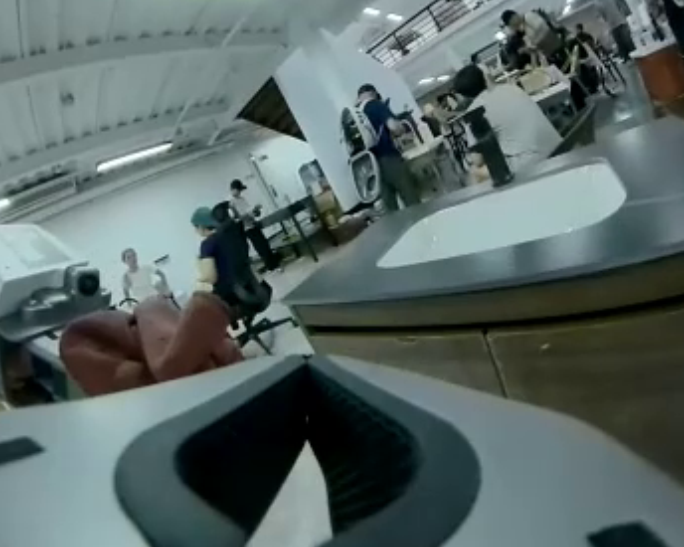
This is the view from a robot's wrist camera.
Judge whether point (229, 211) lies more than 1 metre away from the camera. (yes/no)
yes
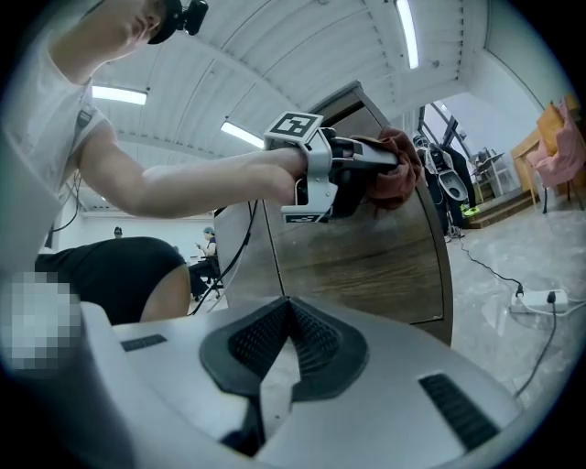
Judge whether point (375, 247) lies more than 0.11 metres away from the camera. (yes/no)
yes
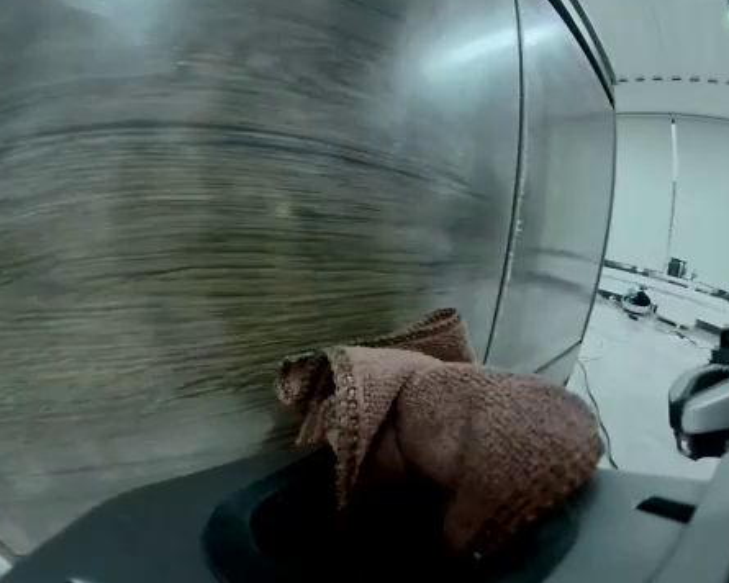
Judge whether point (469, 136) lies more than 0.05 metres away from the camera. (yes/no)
yes
